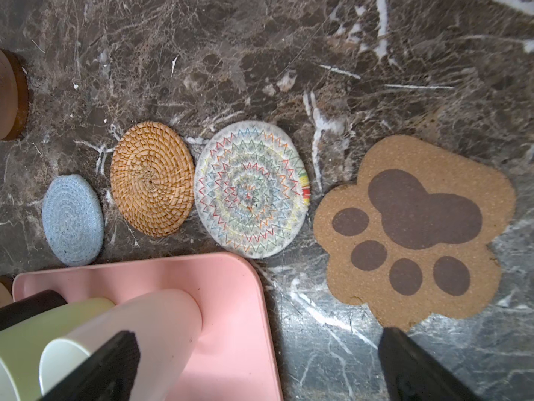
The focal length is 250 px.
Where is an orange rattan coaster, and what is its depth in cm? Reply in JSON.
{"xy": [152, 167], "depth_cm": 24.9}
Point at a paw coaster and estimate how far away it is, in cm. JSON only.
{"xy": [406, 230], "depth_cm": 17.3}
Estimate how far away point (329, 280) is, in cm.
19.6
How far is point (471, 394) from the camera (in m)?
0.064
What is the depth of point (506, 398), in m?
0.167
